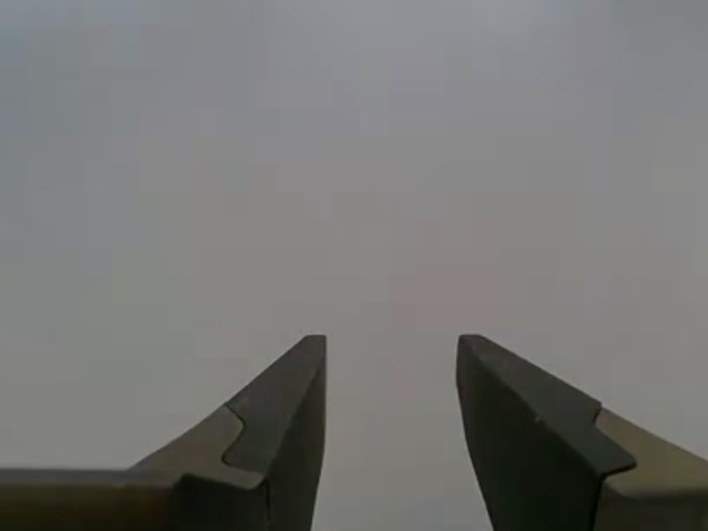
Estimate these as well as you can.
So is the spot at pixel (110, 443) further from the camera than 9 centimetres, would you say? Reply YES or NO. Answer: YES
The spot at pixel (420, 483) and the spot at pixel (191, 0): which is further from the camera? Answer: the spot at pixel (191, 0)
Given the spot at pixel (181, 257) and the spot at pixel (249, 77), return the one closer to the camera. Answer: the spot at pixel (181, 257)
What is the distance between the camera and the spot at pixel (328, 25)? In cm, please. Roughly is fine. Spell it out. Answer: twenty-eight centimetres
Estimate how far from the lens the spot at pixel (294, 25) is. In cm, please. Roughly is fine. Spell it out. Answer: twenty-eight centimetres
